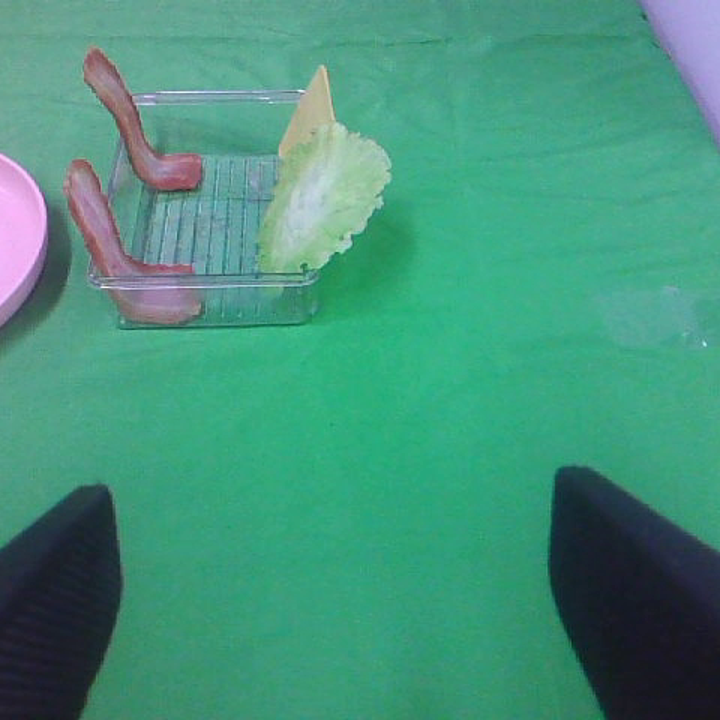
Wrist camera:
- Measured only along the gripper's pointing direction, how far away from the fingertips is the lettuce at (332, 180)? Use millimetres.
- roughly 351 mm
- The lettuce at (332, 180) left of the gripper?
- no
